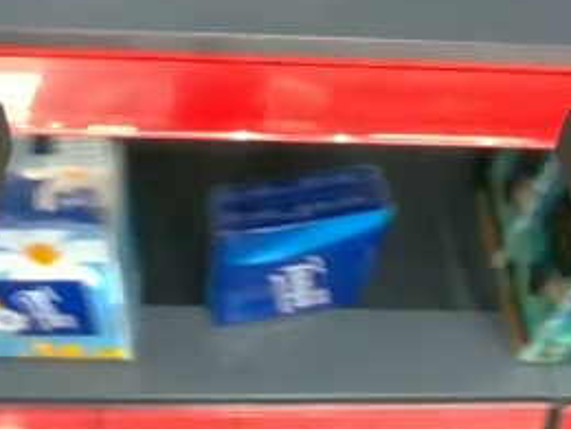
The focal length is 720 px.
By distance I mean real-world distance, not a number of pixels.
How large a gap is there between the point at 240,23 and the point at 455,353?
18.58 inches

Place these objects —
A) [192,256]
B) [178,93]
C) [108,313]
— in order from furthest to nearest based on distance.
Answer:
[192,256] → [108,313] → [178,93]

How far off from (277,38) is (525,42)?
0.112 m

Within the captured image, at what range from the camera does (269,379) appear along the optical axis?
0.671m

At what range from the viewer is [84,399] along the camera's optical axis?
64.2cm

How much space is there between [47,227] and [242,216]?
0.155m

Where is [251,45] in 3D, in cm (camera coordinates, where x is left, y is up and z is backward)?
(1.5, 7.5, -31.6)

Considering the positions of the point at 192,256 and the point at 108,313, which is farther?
the point at 192,256

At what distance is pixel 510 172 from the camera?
71.2 cm

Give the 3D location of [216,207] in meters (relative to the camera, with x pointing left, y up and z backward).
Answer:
(0.056, 0.005, -0.583)

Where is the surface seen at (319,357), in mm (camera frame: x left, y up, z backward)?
(-30, -131, -687)

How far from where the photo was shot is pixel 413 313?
723 millimetres

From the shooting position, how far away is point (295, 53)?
0.319 meters

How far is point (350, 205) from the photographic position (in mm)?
597

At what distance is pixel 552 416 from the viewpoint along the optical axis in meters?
0.694

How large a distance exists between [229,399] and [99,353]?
0.402ft

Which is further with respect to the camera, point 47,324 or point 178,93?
point 47,324

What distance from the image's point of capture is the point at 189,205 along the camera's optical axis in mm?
761

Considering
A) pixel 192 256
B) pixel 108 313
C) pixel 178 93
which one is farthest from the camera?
pixel 192 256

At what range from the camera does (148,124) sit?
0.319m

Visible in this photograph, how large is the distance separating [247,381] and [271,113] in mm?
398

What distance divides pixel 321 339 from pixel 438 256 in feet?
0.516

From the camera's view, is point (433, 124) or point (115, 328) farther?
point (115, 328)
